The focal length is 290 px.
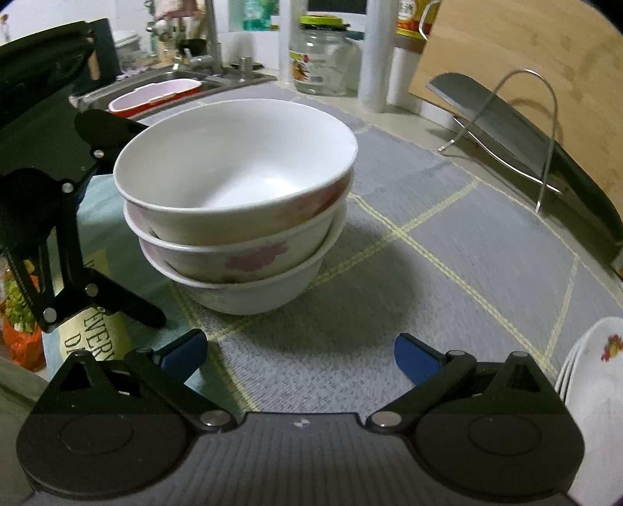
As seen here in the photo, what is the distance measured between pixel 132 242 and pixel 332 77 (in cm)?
41.7

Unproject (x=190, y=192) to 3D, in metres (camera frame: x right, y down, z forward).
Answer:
(-0.064, -0.043, 0.156)

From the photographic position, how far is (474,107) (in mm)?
256

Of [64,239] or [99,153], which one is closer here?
[64,239]

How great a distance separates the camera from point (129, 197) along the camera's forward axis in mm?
89

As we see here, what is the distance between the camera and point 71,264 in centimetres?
11.0

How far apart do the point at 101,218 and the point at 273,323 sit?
192 millimetres

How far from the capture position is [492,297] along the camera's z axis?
0.17m

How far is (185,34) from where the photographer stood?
0.77 m

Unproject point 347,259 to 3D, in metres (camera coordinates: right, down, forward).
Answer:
(0.031, -0.005, 0.191)

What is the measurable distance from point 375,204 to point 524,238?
0.504ft

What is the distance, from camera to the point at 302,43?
38.1 cm

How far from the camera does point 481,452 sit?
0.04 m

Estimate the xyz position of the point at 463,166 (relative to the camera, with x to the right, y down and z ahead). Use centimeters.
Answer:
(19.7, -12.2, 29.7)

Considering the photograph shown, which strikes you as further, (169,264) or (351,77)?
(351,77)

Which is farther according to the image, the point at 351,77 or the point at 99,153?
the point at 351,77

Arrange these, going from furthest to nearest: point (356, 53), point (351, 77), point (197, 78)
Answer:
point (197, 78)
point (351, 77)
point (356, 53)

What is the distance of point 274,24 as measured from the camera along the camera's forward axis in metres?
0.56

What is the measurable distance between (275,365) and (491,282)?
6.43 inches

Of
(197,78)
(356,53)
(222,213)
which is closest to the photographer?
(222,213)

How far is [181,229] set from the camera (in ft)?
0.30

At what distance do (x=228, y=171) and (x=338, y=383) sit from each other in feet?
0.45

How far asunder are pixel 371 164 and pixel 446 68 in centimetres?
18.2
